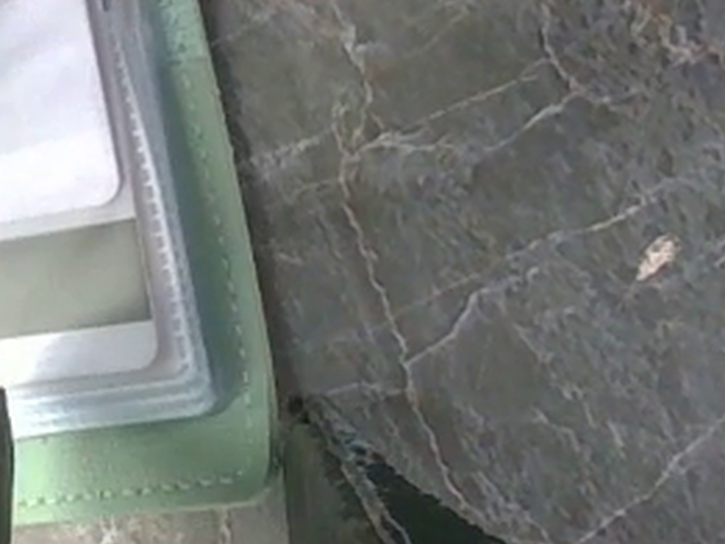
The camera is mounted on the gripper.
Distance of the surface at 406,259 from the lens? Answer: ~15.5 cm
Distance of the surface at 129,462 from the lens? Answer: ~16.0 cm
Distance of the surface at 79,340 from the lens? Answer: ~15.2 cm
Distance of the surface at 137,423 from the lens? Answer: ~15.8 cm
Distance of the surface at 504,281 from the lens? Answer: ~15.3 cm
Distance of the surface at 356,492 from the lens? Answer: ~10.9 cm
